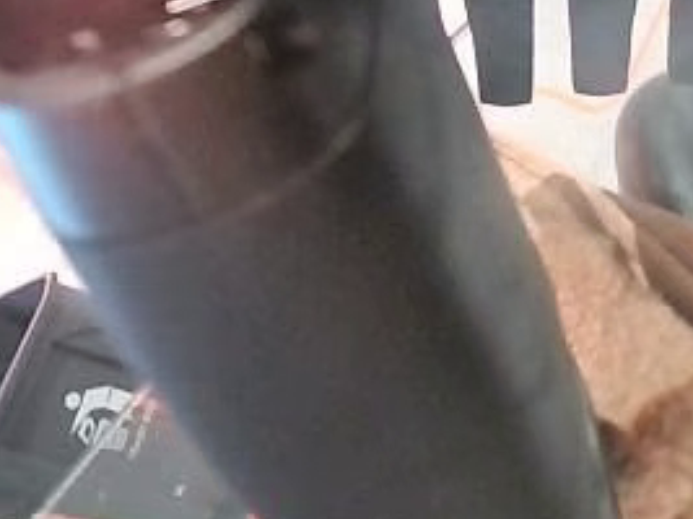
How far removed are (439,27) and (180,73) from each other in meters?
0.022

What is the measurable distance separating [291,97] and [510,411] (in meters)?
0.040

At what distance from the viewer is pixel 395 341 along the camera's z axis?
7.1cm

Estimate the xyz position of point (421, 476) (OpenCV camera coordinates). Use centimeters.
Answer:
(0.8, 2.1, 8.0)

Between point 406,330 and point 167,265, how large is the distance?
2.0 centimetres

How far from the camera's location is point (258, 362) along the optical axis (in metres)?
0.071

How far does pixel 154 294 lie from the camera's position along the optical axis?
6.7 centimetres

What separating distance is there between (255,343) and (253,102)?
0.87 inches

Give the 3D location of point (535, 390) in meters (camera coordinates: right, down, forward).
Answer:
(0.019, 0.013, 0.080)

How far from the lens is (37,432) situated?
2.804 ft

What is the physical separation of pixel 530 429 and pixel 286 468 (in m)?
0.024

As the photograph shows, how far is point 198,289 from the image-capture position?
66 mm

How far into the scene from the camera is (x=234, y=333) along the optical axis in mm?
69

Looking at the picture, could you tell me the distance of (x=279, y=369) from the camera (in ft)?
0.235

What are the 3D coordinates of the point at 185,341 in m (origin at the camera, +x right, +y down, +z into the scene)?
(-0.013, 0.006, 0.070)

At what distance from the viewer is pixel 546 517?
0.087m

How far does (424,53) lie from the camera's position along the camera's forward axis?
0.204 feet
